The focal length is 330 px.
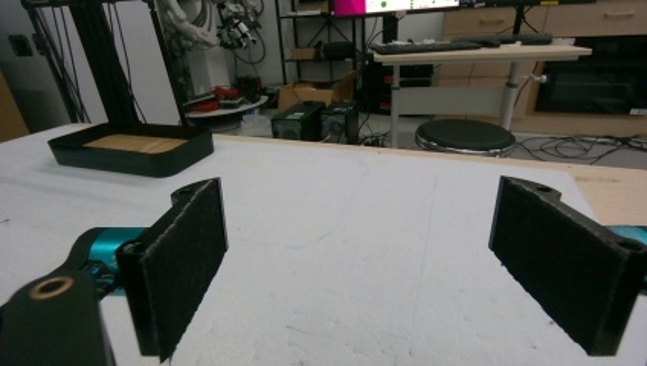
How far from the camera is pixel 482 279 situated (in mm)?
204

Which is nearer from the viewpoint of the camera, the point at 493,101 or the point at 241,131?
the point at 493,101

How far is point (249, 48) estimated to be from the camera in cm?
319.8

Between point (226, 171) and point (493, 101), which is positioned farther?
point (493, 101)

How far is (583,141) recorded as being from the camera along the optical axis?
208.8cm

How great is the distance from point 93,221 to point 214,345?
0.20m

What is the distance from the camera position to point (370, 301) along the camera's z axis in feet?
0.64

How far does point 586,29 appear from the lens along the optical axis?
1.91 metres

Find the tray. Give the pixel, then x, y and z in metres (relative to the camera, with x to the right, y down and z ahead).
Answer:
[115,162], at (-0.245, -0.024, 0.388)

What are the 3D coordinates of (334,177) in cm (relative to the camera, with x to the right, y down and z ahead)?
(1.2, -0.5, 34.7)

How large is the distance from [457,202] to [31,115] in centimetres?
240.1

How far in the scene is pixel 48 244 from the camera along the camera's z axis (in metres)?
0.27

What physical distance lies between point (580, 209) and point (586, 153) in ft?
6.93

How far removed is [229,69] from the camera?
3.33 metres

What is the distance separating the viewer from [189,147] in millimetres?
393

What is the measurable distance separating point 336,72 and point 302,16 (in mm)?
555

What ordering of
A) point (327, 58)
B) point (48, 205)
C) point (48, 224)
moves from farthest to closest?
point (327, 58), point (48, 205), point (48, 224)

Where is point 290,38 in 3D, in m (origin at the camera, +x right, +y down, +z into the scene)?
(-0.311, -1.385, 3.186)
